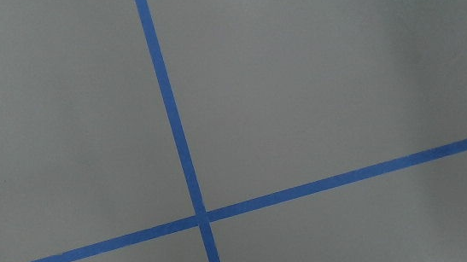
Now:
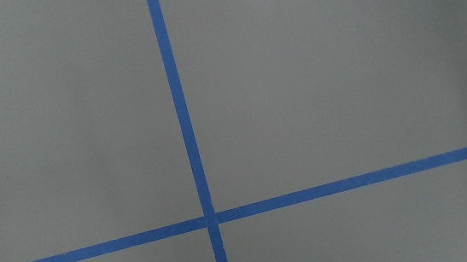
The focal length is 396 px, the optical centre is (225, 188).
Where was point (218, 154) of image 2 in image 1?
[208, 155]
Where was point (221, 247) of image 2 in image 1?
[212, 244]
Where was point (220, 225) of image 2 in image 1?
[211, 224]
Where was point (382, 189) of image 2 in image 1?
[366, 186]
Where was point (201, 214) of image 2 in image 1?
[193, 213]
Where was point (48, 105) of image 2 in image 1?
[44, 111]
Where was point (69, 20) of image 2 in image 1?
[63, 30]
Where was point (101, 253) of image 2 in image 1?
[96, 252]
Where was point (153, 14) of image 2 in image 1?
[144, 23]
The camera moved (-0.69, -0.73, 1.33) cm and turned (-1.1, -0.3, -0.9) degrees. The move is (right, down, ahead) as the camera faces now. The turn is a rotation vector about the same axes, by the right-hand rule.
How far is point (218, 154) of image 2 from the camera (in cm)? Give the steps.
Same point in image 1: (208, 155)
Lens distortion: small
Corrected for the turn = (208, 155) rotated by (1.1, 0.3, 0.9) degrees = (211, 147)
Disparity in x = 211 - 218 = -7 px, too small to triangulate
Depth ≈ 34.6 cm
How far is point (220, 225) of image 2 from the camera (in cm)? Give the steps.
Same point in image 1: (211, 224)
Lens distortion: small
Corrected for the turn = (211, 224) rotated by (1.1, 0.3, 0.9) degrees = (213, 216)
Disparity in y = 216 - 225 = -9 px, too small to triangulate
Depth ≈ 34.8 cm
